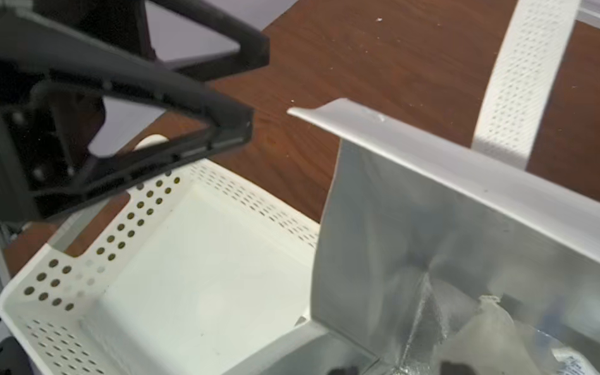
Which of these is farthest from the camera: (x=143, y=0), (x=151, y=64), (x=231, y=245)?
(x=231, y=245)

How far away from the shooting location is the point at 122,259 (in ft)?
1.832

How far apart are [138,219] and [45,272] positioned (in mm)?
99

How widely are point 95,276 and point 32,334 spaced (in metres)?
0.089

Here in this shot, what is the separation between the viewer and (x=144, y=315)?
1.732 ft

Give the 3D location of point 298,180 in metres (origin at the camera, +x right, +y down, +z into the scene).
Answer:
(0.003, -0.009, 0.539)

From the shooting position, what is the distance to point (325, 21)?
0.682 m

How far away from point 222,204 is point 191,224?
0.045m

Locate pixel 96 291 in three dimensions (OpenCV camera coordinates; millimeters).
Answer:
(-222, 107, 548)

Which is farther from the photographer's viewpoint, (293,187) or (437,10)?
(437,10)

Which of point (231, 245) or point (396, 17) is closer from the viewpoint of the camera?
point (231, 245)

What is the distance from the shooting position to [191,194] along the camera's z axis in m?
0.593

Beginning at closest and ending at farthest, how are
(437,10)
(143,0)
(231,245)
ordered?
(143,0) → (231,245) → (437,10)

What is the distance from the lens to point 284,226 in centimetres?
48.7

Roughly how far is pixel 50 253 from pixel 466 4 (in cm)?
59.4

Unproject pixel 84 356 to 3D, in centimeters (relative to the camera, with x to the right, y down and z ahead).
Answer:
(-20.6, 15.4, 48.8)

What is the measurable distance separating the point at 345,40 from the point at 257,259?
1.111ft

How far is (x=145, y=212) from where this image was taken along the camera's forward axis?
56.4 centimetres

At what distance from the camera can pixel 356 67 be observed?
0.601 meters

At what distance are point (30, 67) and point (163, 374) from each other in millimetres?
392

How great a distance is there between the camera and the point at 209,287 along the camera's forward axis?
1.683 ft

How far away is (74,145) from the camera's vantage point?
17.8 cm
